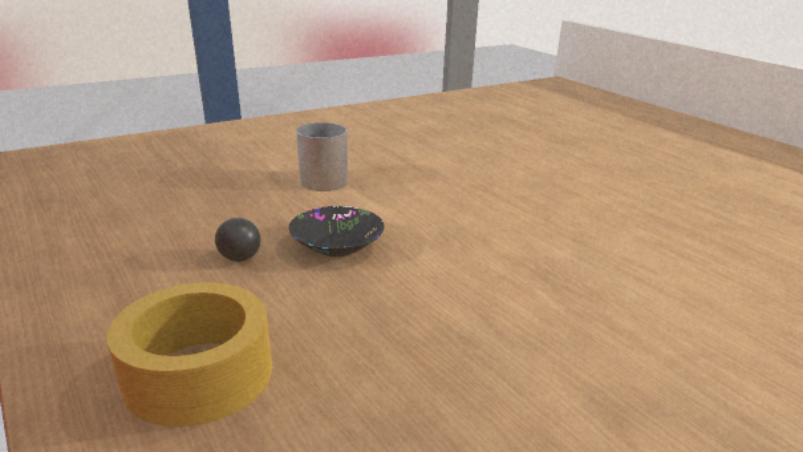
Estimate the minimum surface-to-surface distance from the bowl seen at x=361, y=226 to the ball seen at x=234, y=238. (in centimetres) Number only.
2.8

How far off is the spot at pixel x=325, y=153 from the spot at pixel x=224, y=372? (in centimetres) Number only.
38.8

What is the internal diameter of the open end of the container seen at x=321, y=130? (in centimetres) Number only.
5.8

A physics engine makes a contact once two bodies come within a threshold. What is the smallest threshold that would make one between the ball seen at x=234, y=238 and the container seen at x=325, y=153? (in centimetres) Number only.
15.9

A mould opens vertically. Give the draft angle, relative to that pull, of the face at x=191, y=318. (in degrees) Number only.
0

